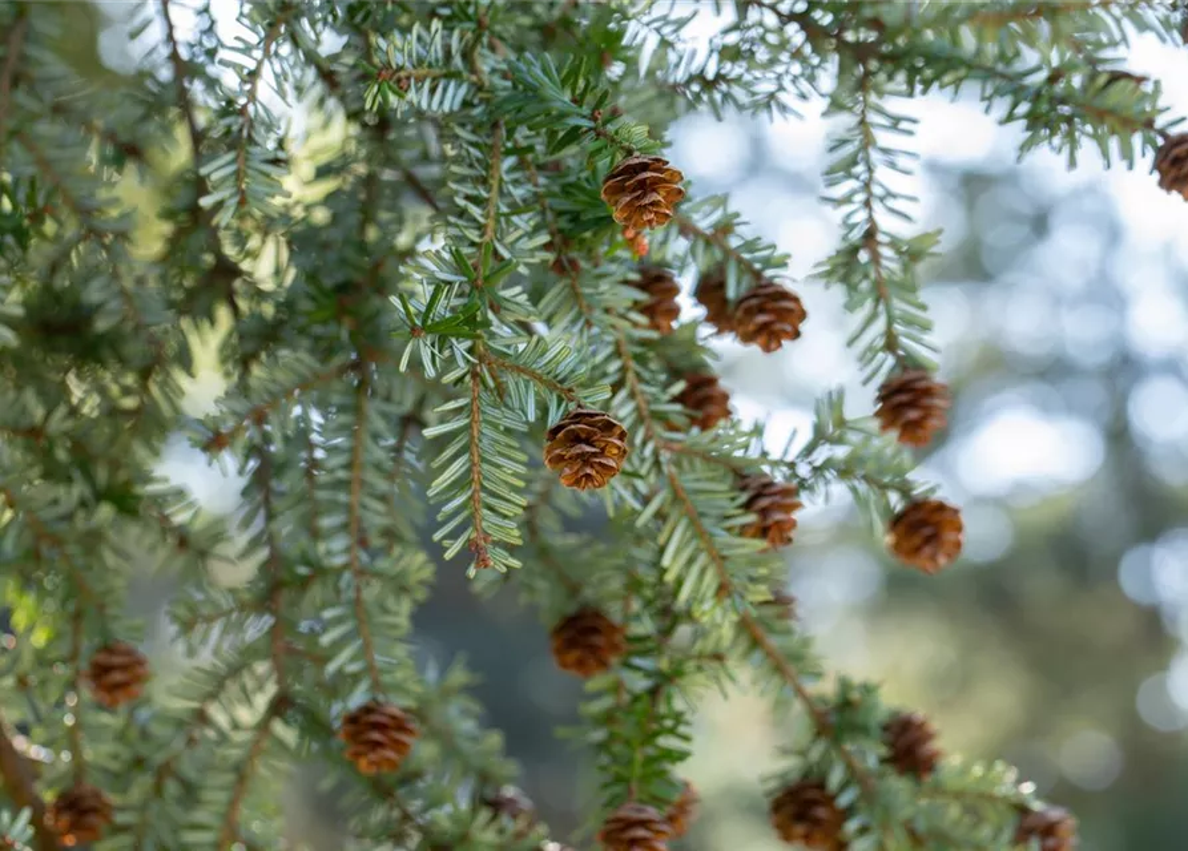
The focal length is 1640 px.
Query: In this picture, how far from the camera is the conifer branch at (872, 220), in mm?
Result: The conifer branch at (872, 220) sits about 380 millimetres away.
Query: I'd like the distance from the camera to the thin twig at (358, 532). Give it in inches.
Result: Around 15.9 inches.
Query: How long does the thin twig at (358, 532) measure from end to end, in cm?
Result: About 7.8 centimetres.
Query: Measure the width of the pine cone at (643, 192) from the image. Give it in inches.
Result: The pine cone at (643, 192): about 0.6 inches.
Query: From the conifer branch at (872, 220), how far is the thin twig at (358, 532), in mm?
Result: Around 145 millimetres, point to point.
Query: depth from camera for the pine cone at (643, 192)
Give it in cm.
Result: Looks like 30.5 centimetres.
